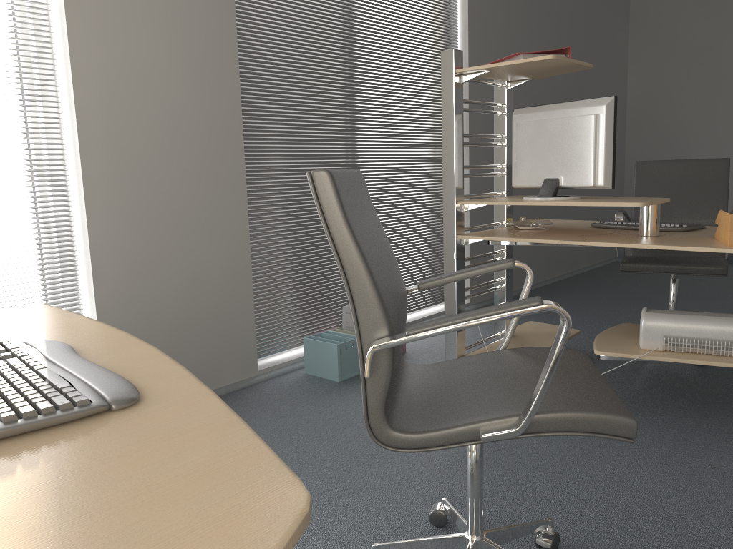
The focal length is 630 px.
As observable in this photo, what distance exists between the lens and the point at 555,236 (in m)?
2.74

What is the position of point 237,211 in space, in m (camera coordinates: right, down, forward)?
(-0.62, -0.30, 3.06)

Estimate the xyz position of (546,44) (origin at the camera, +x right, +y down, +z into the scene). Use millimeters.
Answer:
(1497, -1914, 5280)

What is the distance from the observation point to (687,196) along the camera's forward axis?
11.6 feet

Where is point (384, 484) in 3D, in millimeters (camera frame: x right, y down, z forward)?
(59, 705, 2130)

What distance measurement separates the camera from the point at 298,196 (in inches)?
135

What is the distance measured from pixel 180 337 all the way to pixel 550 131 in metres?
1.89

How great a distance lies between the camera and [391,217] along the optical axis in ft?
13.3

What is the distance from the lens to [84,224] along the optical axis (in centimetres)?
253

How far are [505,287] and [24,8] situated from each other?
2.49 metres

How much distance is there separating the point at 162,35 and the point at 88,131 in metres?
0.55

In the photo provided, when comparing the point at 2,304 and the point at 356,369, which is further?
the point at 356,369

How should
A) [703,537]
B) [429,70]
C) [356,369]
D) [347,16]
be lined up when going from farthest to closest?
1. [429,70]
2. [347,16]
3. [356,369]
4. [703,537]

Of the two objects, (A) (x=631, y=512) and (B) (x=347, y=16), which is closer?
(A) (x=631, y=512)

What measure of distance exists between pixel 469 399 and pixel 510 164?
82.1 inches

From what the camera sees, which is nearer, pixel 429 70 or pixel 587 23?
pixel 429 70

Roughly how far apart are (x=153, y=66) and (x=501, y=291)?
2.01 metres

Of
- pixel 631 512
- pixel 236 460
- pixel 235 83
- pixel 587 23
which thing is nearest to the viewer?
pixel 236 460

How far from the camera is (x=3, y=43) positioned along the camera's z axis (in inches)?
91.6

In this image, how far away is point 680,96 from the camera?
6388mm

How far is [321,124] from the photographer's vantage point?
3.53m

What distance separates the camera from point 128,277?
8.76 feet

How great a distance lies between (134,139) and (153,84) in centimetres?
25
